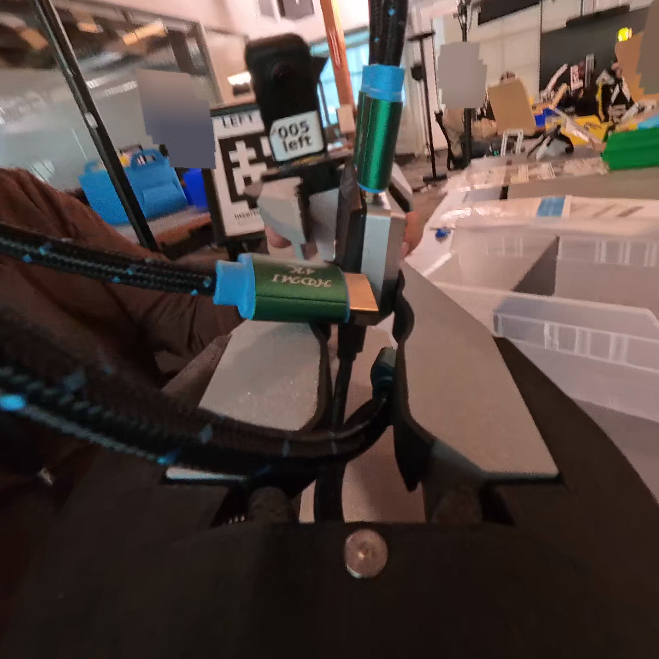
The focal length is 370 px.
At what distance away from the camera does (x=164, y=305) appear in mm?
473

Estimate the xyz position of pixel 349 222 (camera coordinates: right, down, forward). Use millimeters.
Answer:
(7, -32, 107)

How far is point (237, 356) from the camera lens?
92mm

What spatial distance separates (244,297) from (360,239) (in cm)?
3.9

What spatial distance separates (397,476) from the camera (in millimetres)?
295

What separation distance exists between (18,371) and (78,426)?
10 mm

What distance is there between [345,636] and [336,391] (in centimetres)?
8.9

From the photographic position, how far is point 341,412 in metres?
0.137

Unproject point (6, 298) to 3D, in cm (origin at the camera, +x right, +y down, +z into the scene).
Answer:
(-29.3, -3.3, 37.0)

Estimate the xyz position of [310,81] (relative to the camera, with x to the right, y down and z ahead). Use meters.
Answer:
(-0.013, -0.178, 0.252)

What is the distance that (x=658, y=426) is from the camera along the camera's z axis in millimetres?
270

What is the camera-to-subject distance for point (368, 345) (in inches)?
17.13

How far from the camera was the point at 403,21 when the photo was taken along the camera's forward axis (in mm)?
81

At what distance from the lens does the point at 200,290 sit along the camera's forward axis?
0.089 metres

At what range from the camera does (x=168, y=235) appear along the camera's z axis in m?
1.544
